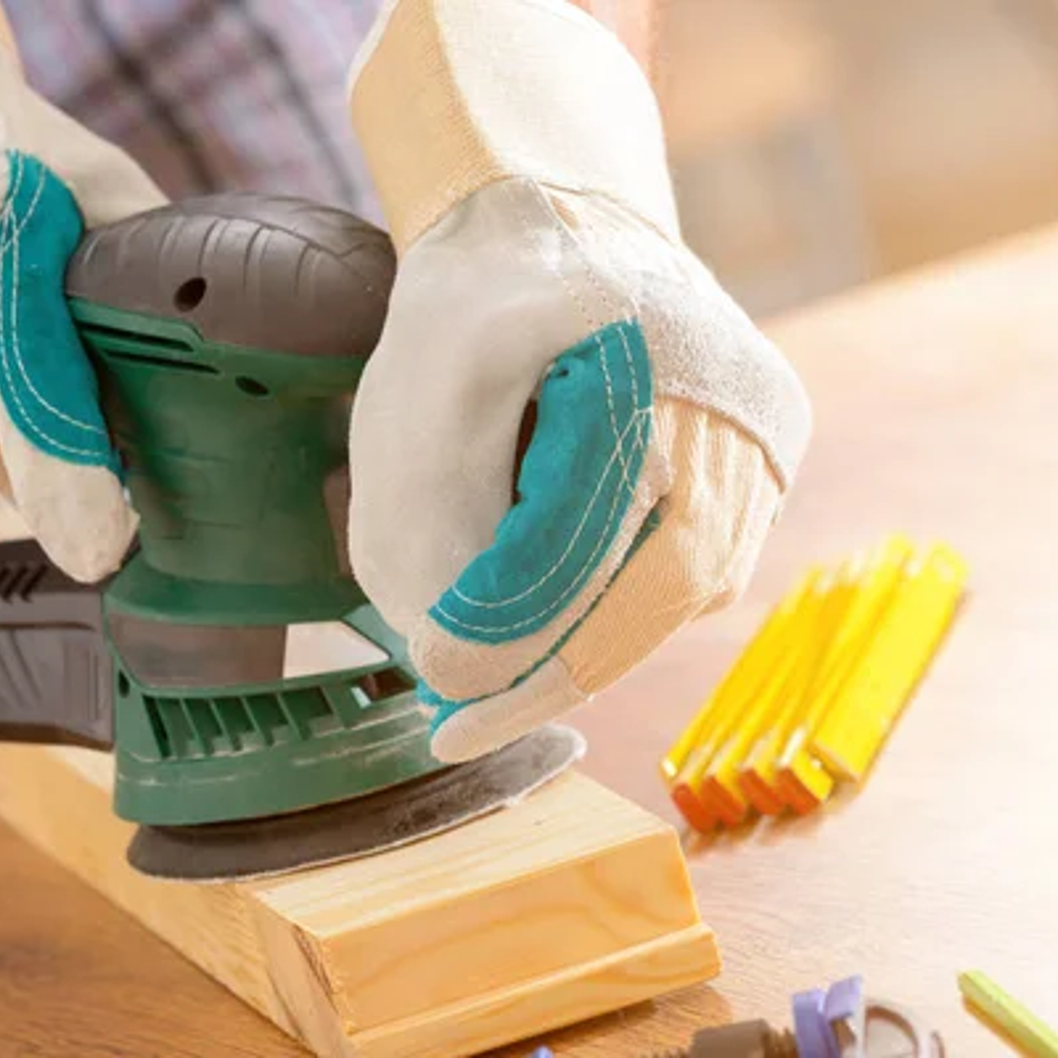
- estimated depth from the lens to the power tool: 26 inches.
